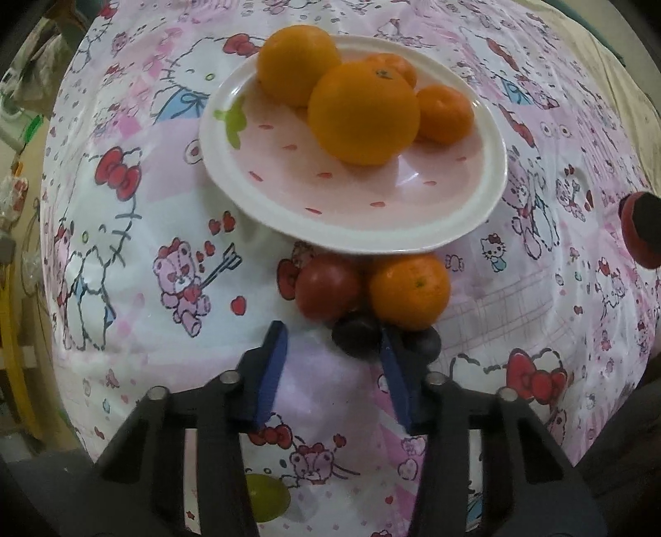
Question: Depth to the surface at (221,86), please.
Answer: 12.9 cm

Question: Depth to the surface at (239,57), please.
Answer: 15.4 cm

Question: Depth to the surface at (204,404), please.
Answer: 6.2 cm

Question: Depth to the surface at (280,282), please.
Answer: 12.8 cm

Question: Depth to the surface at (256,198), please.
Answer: 11.4 cm

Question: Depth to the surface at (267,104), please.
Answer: 14.7 cm

